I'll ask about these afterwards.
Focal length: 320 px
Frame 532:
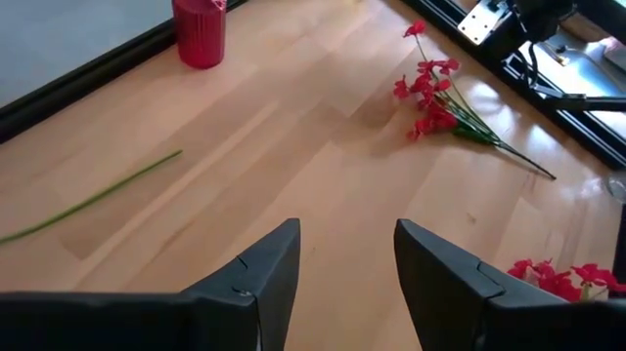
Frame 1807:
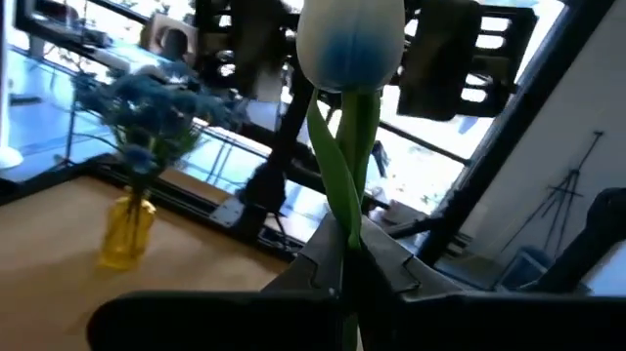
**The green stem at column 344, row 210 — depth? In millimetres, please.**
approx. 100 millimeters

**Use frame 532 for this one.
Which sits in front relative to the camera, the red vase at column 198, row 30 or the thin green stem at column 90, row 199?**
the thin green stem

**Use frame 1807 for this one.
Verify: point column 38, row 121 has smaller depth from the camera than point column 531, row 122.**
no

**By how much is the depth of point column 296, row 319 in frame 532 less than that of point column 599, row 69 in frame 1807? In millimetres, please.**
2275 millimeters

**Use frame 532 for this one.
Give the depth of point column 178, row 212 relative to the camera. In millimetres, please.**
approx. 338 millimeters

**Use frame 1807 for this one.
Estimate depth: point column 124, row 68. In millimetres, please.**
approx. 1701 millimeters

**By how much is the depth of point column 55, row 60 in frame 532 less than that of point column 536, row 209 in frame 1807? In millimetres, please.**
2700 millimeters

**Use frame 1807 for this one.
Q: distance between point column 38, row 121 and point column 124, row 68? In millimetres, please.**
approx. 1199 millimeters

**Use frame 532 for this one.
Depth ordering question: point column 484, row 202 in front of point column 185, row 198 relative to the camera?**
no

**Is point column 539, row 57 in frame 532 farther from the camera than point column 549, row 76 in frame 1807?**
yes

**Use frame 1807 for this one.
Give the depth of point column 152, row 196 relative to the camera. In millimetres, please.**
approx. 668 millimeters

